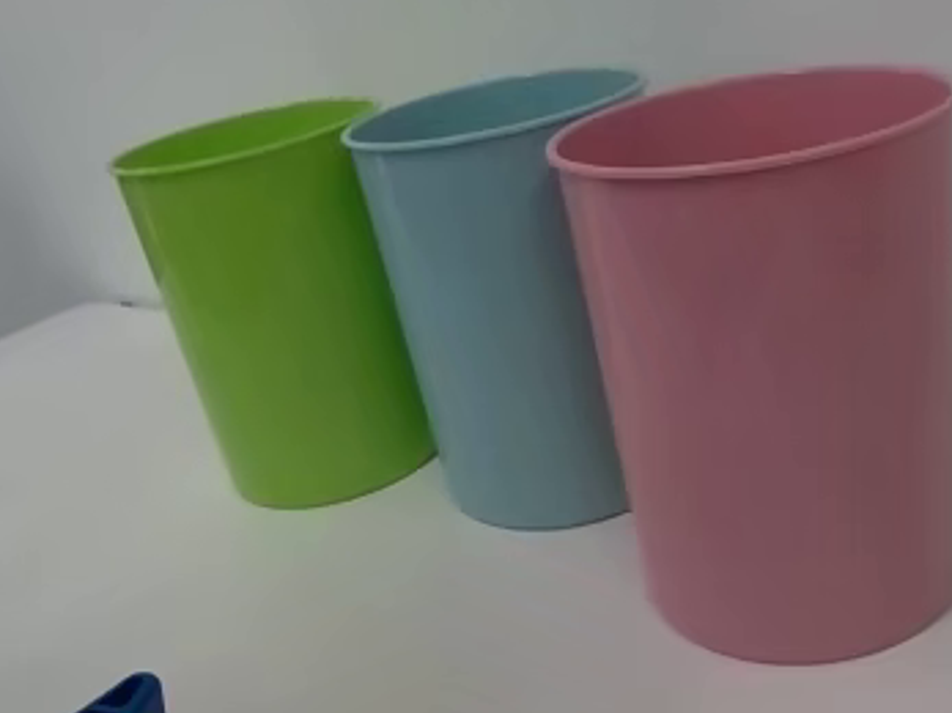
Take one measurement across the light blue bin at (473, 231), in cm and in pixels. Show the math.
Actual size ~ 26.3 cm
Edge pixels: (492, 80), (492, 522)
Size in the image = 522 - 80 = 442 px
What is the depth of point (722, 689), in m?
0.46
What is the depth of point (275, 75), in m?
0.85
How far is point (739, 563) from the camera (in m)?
0.45
